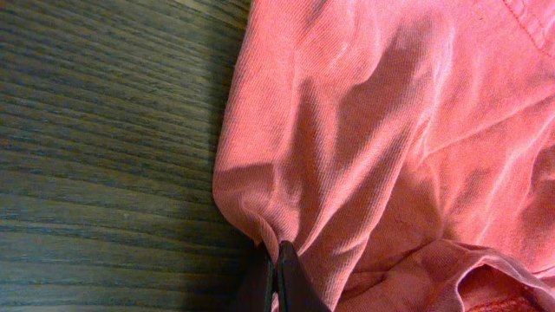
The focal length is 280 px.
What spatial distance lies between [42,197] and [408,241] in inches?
5.38

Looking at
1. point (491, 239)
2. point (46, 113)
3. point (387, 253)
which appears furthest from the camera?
point (491, 239)

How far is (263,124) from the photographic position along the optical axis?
0.327 feet

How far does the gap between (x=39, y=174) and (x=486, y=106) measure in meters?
0.189

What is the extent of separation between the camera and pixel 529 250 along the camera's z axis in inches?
6.31

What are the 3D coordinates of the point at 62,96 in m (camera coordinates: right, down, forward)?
(-0.061, -0.017, 0.078)

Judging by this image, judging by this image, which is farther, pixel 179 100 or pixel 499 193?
pixel 499 193

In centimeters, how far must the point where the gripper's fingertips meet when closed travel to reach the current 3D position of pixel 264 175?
2.8

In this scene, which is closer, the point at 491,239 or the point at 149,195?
the point at 149,195

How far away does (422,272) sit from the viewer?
0.403 feet

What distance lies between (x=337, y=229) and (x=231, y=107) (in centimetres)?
6.1

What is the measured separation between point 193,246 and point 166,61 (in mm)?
61

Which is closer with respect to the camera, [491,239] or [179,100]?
[179,100]

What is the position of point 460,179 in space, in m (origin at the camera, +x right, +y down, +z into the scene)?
(0.091, 0.012, 0.139)

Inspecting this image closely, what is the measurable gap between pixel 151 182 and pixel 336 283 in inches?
3.03

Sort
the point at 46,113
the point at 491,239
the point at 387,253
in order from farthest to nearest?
the point at 491,239 → the point at 387,253 → the point at 46,113

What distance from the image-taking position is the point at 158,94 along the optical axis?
8.7cm

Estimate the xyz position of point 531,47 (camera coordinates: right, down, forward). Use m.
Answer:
(0.139, -0.060, 0.153)

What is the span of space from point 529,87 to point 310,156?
5.60 inches

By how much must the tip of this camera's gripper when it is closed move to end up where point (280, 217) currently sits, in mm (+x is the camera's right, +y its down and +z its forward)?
(2, -12, 8)

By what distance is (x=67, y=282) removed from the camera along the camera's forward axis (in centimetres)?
8.1

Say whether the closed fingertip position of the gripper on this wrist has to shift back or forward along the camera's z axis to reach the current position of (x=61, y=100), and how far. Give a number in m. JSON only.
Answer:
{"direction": "back", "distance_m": 0.017}

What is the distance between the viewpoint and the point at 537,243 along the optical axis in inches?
6.37

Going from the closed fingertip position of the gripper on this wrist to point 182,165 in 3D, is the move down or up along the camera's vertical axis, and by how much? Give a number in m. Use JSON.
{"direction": "up", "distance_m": 0.031}

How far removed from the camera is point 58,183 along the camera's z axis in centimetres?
7.9

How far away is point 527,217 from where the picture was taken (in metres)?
0.161

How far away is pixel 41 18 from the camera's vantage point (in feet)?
0.247
